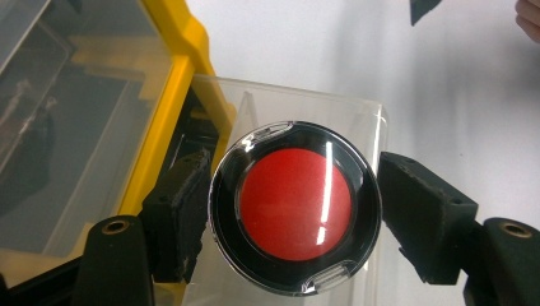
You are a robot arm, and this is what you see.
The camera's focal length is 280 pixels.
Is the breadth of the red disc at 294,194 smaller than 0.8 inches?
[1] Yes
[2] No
2
